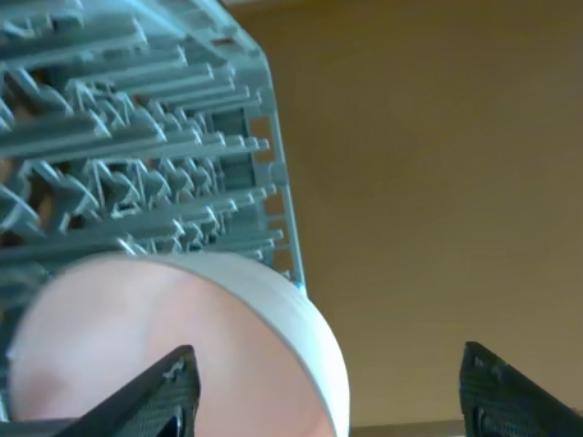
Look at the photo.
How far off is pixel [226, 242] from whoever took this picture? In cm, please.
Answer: 53.3 cm
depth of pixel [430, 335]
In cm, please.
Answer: 70.1 cm
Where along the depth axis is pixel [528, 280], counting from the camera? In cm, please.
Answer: 65.7 cm
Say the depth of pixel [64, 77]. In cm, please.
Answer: 28.8 cm
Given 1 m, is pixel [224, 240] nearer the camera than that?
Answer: Yes
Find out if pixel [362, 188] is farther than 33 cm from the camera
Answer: Yes
